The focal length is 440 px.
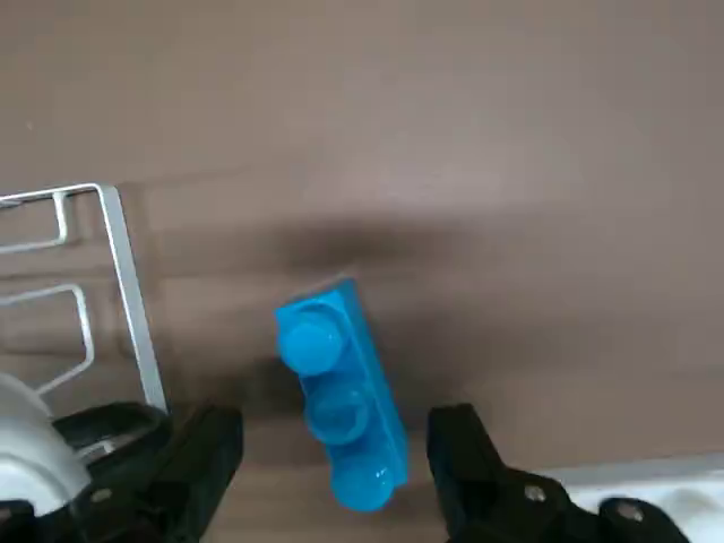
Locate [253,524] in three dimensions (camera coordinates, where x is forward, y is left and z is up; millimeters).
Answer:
(248, 64, -142)

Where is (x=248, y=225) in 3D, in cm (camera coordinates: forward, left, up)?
(22.6, 6.1, 2.6)

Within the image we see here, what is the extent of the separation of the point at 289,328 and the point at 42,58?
195 mm

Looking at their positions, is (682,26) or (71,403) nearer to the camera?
(682,26)

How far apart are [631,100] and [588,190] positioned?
45 millimetres

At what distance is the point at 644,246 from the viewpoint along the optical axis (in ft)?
0.696

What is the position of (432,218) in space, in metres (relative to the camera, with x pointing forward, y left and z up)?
(0.218, -0.033, 0.029)

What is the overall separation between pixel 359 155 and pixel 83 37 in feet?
0.501

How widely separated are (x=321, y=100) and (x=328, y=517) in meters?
0.224

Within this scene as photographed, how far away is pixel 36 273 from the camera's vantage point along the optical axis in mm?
236

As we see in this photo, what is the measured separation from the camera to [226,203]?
0.225m

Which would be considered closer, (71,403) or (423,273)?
(423,273)

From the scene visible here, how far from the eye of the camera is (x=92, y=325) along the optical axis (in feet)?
0.787

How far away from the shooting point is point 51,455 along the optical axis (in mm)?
129

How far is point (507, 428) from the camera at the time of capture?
0.229 m

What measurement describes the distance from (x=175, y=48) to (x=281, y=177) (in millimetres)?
83

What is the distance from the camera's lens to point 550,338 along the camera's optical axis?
0.221 m

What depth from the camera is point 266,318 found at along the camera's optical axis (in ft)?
0.760

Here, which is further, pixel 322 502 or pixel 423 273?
pixel 322 502

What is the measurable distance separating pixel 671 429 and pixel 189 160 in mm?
283

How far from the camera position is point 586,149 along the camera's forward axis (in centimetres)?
20.9
